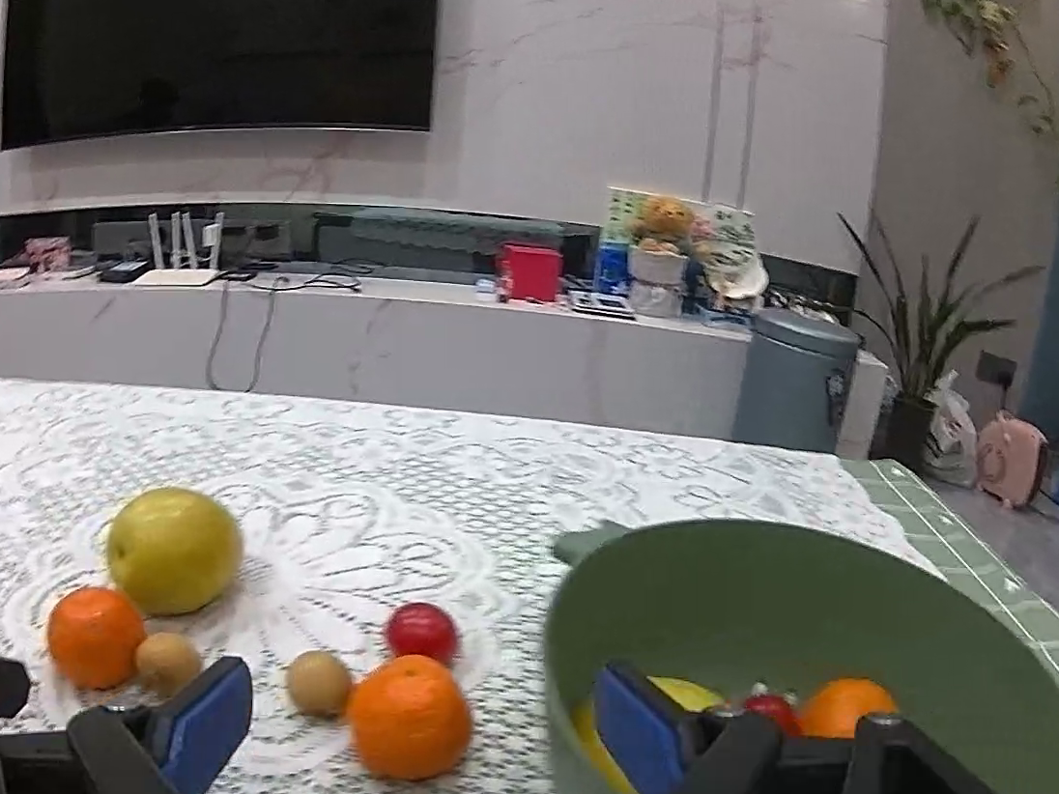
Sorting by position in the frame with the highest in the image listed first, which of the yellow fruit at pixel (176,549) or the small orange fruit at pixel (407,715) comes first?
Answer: the yellow fruit
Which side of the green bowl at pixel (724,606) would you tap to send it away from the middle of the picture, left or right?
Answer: left
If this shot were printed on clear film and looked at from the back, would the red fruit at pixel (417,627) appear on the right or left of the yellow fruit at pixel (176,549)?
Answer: left
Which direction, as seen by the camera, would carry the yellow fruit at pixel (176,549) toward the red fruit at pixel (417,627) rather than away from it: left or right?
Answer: right
